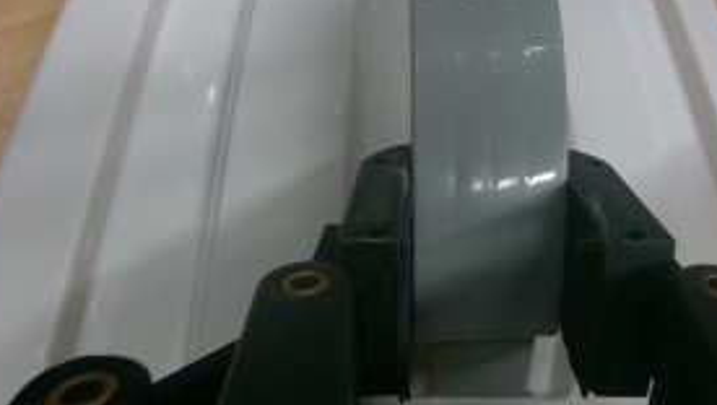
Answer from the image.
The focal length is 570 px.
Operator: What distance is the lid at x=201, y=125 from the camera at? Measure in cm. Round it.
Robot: Roughly 14 centimetres
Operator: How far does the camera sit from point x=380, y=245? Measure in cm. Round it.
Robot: Roughly 8 centimetres
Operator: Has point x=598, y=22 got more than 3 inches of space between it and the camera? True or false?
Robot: True
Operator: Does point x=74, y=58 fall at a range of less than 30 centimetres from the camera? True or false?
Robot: True
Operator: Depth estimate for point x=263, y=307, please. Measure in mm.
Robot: Roughly 69 millimetres
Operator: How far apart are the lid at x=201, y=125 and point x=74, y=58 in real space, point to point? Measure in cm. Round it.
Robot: Roughly 3 centimetres
